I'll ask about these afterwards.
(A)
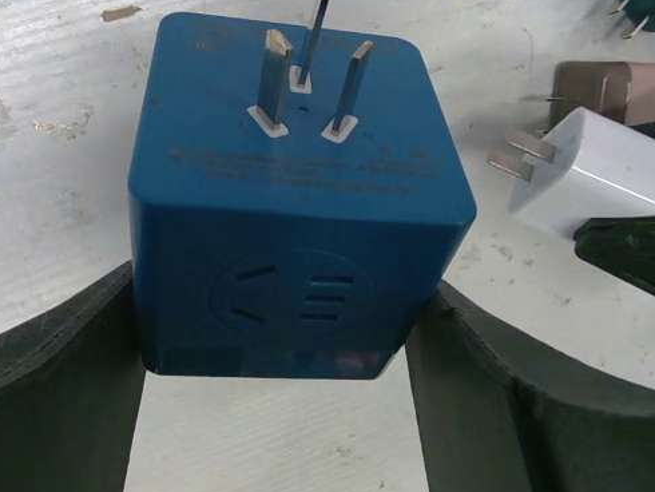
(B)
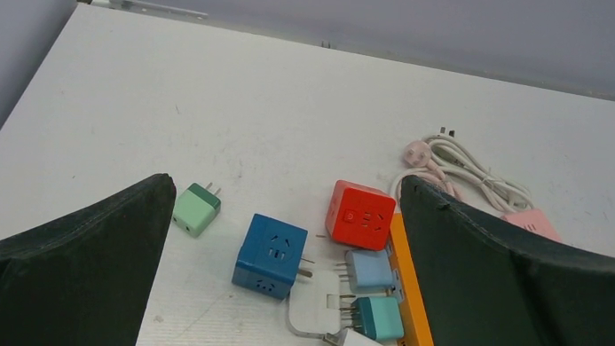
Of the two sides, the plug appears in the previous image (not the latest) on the right.
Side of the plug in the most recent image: left.
